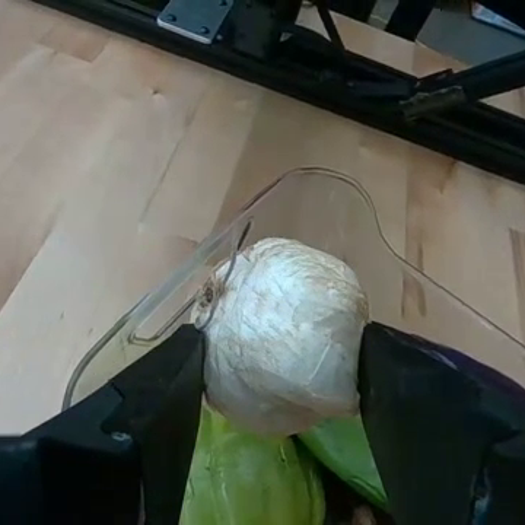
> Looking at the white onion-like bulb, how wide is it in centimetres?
Somewhere near 3.2 centimeters.
